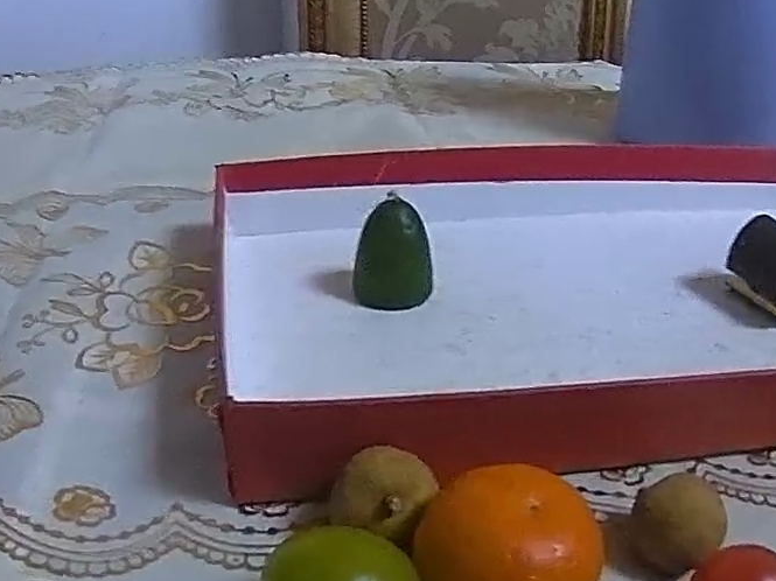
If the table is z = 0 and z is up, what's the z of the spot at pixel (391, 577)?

Its height is 2.4 cm.

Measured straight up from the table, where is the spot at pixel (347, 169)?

It's 2.8 cm up.

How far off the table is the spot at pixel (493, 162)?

Its height is 2.9 cm.

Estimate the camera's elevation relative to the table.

The camera is at 16.0 cm.

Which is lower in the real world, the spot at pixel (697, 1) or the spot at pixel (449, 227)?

It's the spot at pixel (449, 227).

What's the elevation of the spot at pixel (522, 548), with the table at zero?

Its height is 2.9 cm.

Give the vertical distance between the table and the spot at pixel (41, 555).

It's 0.0 cm up.

